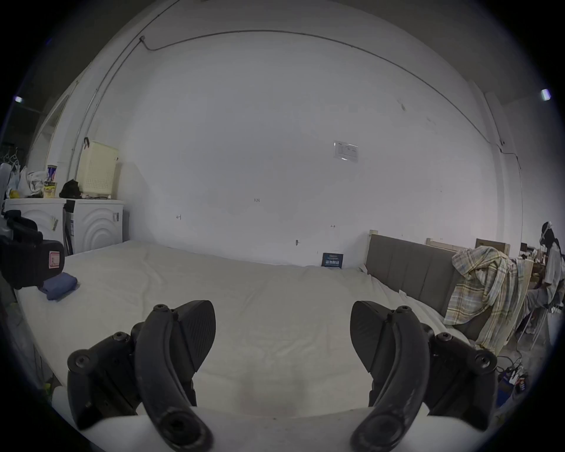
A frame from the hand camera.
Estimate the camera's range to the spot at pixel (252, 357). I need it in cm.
Approx. 34.2 centimetres
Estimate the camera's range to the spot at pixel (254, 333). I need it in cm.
Approx. 43.9 centimetres
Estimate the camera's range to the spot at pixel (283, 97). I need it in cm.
Approx. 117.8 centimetres
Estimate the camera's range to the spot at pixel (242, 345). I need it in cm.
Approx. 37.9 centimetres
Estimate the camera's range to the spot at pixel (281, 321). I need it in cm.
Approx. 51.7 centimetres
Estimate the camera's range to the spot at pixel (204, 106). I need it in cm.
Approx. 115.3 centimetres
